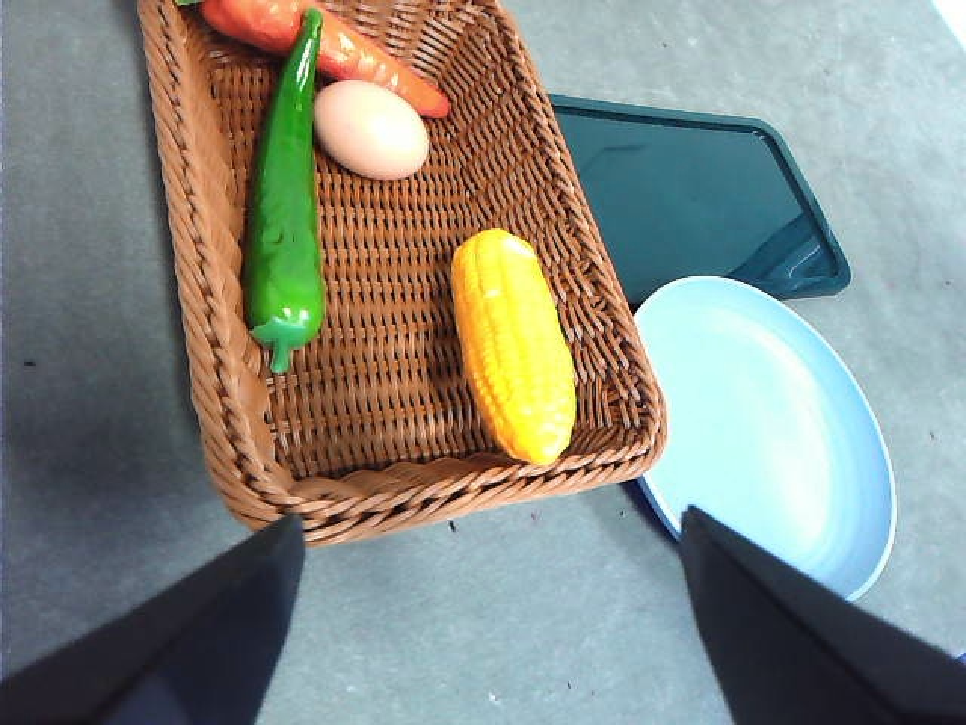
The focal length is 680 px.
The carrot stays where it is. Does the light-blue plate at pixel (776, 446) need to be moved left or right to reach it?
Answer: Left.
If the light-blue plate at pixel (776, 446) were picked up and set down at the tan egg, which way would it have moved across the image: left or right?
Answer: Left.
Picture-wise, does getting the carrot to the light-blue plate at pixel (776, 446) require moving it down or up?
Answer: Down.
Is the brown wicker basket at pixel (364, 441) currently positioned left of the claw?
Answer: Yes.
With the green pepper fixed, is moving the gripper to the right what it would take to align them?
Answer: No.
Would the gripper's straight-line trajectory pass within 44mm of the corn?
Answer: Yes.
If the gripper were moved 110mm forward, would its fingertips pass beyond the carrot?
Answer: No.
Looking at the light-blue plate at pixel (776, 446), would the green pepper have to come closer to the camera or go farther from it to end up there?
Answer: Farther.
